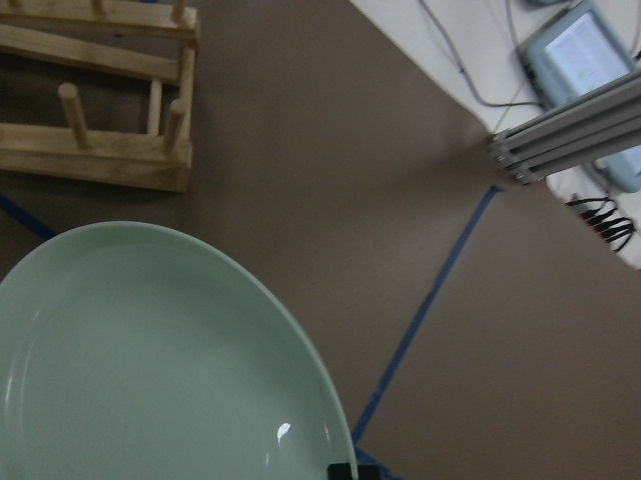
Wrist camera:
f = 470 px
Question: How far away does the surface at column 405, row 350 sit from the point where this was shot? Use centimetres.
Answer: 46.7 centimeters

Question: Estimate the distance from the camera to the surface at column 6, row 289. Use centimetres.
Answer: 20.1 centimeters

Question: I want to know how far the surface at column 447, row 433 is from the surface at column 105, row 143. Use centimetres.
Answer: 40.8 centimeters

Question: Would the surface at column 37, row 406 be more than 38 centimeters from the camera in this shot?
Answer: No

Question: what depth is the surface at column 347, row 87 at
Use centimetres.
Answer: 48.5 centimeters

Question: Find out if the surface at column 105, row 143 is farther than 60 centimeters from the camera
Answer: No

